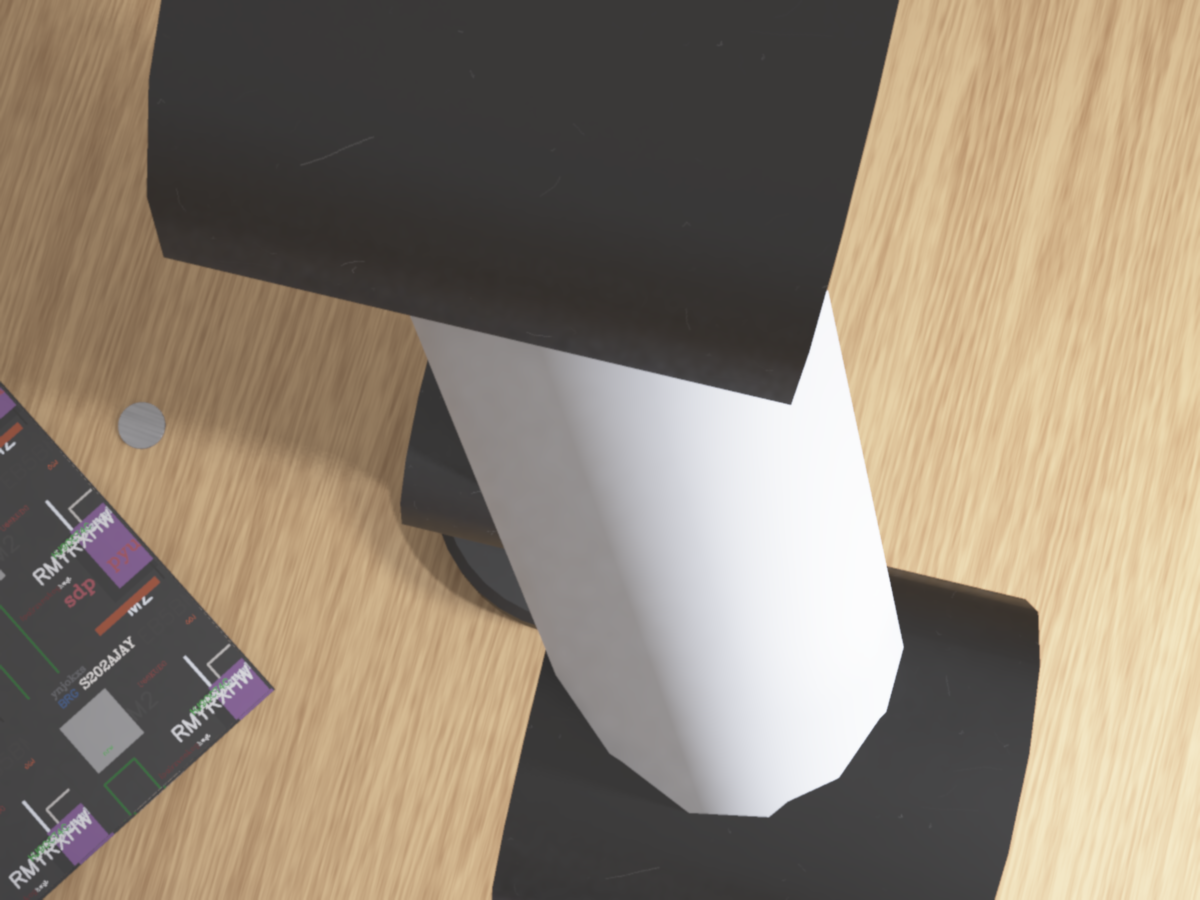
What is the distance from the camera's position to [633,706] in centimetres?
41.9

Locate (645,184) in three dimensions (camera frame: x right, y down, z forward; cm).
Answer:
(0.6, -3.5, 30.5)

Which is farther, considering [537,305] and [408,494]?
[408,494]

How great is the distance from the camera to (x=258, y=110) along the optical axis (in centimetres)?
30.8

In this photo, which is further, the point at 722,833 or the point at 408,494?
the point at 408,494

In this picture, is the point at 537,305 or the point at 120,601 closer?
the point at 537,305

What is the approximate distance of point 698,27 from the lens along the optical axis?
0.984ft

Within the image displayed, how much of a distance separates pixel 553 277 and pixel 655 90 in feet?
0.102

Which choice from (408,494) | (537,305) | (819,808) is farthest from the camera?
(408,494)

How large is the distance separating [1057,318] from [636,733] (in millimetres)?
534

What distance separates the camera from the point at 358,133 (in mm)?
307

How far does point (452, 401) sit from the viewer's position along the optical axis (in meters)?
0.379

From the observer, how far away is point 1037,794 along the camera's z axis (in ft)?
2.937

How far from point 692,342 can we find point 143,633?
60.5 cm

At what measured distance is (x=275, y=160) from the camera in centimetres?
31.3

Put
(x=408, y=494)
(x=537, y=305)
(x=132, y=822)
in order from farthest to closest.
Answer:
(x=132, y=822), (x=408, y=494), (x=537, y=305)

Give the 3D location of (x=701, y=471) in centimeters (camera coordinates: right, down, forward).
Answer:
(1.6, 0.3, 36.8)

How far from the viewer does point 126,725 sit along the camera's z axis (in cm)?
88.8

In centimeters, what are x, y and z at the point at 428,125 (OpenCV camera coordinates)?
(-2.3, -4.3, 30.6)

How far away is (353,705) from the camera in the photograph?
2.953ft

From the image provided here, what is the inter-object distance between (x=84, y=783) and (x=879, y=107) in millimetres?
409

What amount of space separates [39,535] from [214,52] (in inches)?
24.45

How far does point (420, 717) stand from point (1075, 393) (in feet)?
0.940
